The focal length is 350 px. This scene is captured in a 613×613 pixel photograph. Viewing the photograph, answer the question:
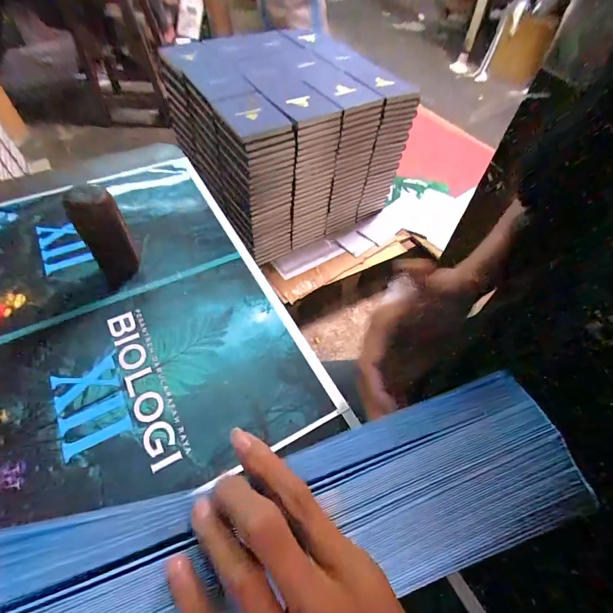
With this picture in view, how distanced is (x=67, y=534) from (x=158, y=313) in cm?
22.7

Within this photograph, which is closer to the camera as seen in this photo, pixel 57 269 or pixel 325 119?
pixel 57 269

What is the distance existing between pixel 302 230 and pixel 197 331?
3.182 feet

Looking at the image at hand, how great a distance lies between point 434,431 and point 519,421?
5.3cm

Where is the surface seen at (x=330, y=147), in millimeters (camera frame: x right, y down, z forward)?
(73, -480, 1056)

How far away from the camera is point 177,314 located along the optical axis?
36.6 cm

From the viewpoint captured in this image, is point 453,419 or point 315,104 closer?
point 453,419

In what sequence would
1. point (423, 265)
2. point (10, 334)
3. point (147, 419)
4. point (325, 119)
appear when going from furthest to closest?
point (423, 265) > point (325, 119) > point (10, 334) > point (147, 419)

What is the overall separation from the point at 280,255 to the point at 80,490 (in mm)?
1089

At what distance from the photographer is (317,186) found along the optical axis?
1.156m

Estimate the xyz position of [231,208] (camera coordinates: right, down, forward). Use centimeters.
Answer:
(-22.9, -29.9, 106.7)

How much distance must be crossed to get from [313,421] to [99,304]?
0.839ft

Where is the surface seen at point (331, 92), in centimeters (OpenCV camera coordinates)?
(7.8, -66.1, 107.9)

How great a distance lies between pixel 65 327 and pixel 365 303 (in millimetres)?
1101

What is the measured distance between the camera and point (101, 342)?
0.343m

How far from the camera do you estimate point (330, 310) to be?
4.215 ft

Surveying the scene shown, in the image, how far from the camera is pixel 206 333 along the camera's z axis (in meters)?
0.355

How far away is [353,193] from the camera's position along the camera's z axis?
1283 mm

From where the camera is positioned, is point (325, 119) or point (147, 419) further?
point (325, 119)

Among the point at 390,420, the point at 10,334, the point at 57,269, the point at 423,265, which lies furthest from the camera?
the point at 423,265

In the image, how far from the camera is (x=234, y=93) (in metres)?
1.037

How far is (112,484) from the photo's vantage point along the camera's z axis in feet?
0.896

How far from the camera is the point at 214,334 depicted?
0.355 metres
